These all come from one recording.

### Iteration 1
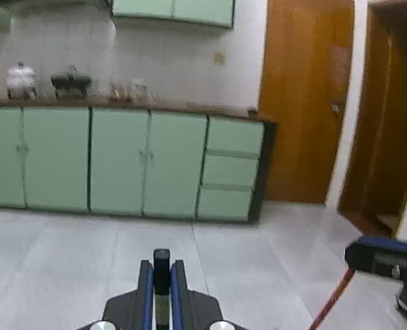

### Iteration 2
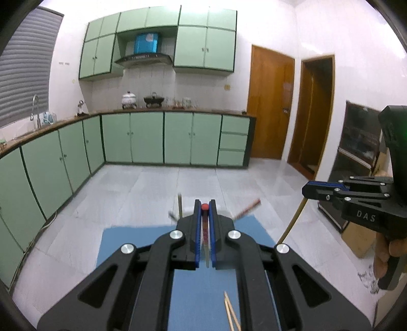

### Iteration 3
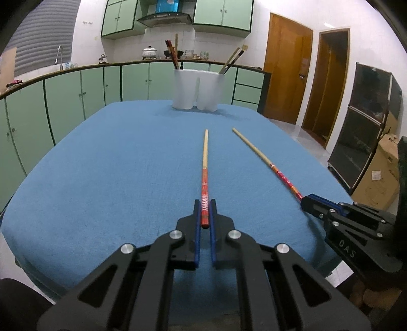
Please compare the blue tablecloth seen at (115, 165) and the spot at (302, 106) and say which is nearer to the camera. the blue tablecloth seen at (115, 165)
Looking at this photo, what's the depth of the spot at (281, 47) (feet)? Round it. 6 feet
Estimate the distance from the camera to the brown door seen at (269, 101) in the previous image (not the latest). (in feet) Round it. 8 feet
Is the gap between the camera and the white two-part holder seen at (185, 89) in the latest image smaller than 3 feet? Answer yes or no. yes
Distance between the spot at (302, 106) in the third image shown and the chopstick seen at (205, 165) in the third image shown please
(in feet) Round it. 10 feet
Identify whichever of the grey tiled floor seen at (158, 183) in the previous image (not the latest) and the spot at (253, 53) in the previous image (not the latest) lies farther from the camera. the spot at (253, 53) in the previous image (not the latest)
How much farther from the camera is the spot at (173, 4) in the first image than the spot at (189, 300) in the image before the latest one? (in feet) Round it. 5 feet
